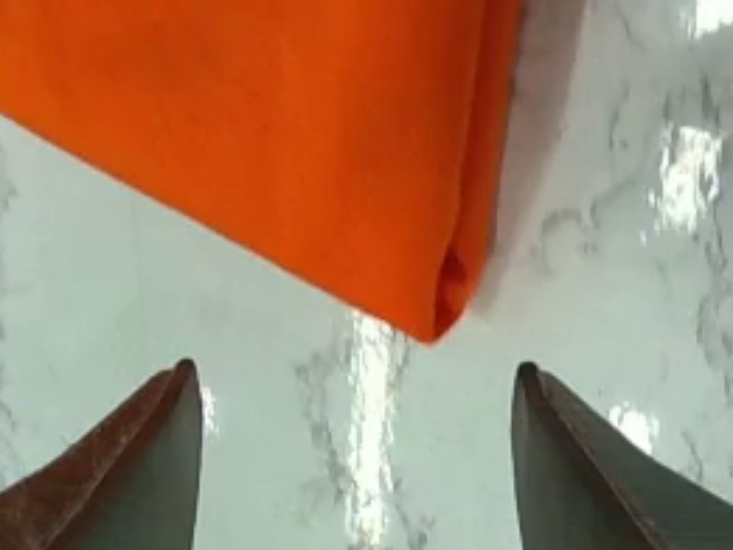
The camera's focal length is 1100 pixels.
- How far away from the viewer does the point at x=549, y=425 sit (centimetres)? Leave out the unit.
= 12.2
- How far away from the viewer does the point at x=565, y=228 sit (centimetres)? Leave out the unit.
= 18.3
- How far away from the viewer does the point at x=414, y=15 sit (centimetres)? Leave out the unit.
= 15.7
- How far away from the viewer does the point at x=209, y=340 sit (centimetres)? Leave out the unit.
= 27.0
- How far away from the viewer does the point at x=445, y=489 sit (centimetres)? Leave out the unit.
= 23.4
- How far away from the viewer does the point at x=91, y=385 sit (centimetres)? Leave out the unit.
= 32.2
